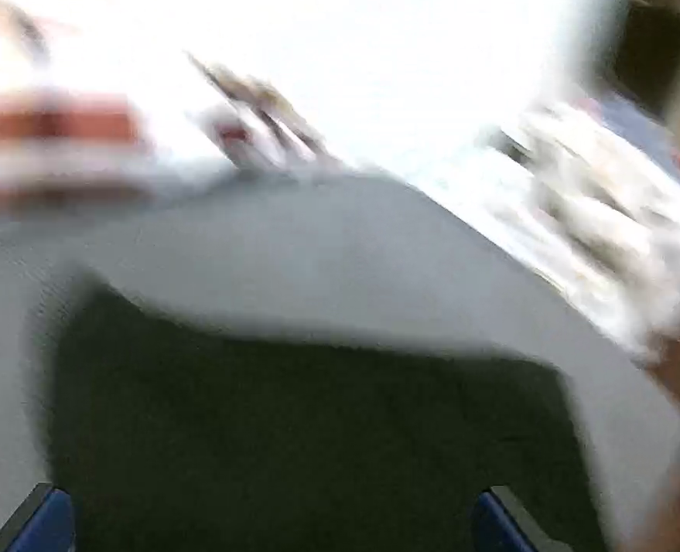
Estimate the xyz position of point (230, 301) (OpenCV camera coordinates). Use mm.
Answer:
(-83, 19, 357)

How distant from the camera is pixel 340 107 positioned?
77.9cm

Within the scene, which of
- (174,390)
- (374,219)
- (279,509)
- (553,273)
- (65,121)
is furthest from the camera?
(553,273)

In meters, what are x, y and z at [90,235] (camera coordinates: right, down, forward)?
(-0.219, -0.042, 0.383)

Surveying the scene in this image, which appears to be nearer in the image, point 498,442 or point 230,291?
point 498,442

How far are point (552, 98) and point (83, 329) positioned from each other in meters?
1.272

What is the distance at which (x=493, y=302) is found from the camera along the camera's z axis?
1.590 feet

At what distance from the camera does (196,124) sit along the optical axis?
1.611 ft

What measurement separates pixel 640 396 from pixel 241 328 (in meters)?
0.418

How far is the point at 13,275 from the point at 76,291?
0.196 ft

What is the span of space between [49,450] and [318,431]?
15.4 centimetres

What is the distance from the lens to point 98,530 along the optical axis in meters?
0.173

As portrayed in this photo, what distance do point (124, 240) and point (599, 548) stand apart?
0.448 m

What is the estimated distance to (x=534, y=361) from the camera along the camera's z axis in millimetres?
415

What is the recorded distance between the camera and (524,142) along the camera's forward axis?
1.036 metres

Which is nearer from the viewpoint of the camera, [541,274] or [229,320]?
[229,320]

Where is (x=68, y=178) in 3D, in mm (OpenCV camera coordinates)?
(-238, -97, 373)

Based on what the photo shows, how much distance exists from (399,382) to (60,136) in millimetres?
354

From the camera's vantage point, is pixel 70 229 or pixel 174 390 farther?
pixel 70 229

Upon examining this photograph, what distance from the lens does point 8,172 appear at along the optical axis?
0.327 m

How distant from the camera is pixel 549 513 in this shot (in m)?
0.265

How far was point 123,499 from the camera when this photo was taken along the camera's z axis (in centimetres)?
19.2

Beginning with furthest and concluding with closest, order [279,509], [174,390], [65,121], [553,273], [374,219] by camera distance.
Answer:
1. [553,273]
2. [374,219]
3. [65,121]
4. [174,390]
5. [279,509]
